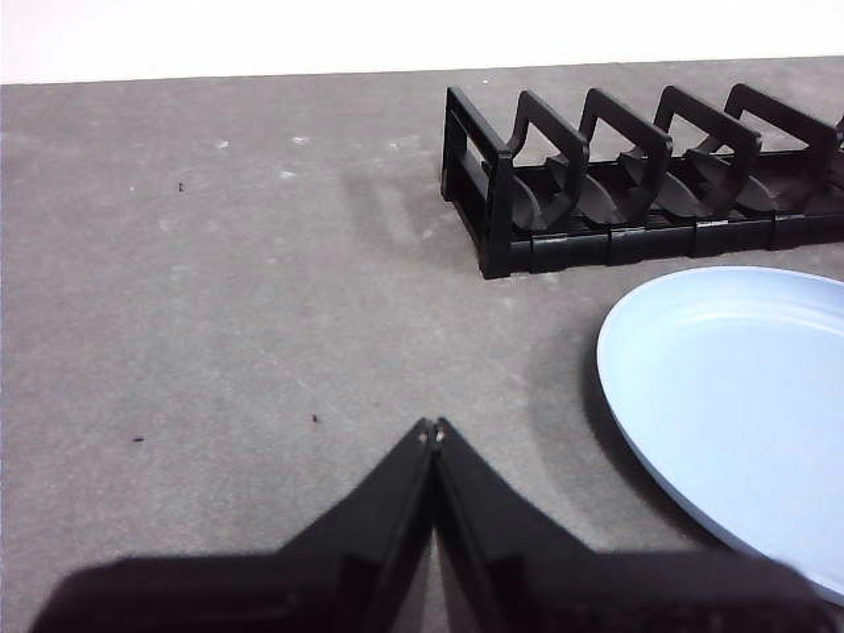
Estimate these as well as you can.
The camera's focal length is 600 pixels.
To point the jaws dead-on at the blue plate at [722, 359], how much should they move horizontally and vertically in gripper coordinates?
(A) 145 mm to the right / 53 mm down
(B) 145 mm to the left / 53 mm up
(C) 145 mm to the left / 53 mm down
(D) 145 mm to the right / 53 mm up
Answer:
A
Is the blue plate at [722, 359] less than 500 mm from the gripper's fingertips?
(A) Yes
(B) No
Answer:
A
